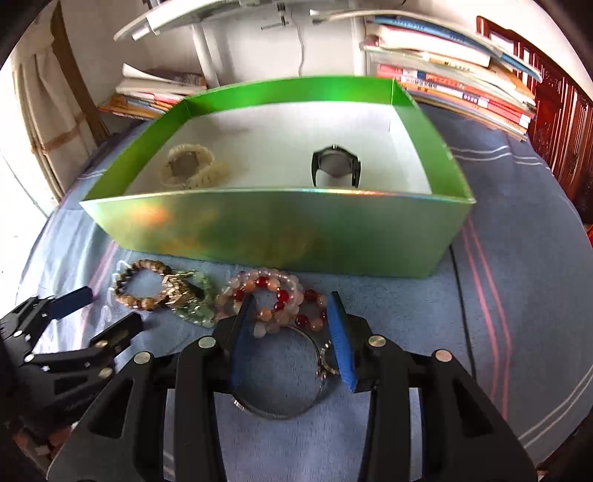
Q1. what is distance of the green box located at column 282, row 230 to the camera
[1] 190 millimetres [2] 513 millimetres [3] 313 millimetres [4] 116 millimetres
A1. 4

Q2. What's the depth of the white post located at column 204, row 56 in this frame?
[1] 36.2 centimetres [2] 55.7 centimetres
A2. 1

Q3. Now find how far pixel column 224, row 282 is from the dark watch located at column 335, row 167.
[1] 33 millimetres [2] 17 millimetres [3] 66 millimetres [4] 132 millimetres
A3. 4

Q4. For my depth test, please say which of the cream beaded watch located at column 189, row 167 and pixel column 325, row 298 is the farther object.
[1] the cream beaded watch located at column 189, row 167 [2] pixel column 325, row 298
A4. 1

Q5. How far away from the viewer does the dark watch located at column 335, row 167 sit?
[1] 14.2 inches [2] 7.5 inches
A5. 2

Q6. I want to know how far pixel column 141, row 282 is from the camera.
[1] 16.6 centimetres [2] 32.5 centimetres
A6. 1

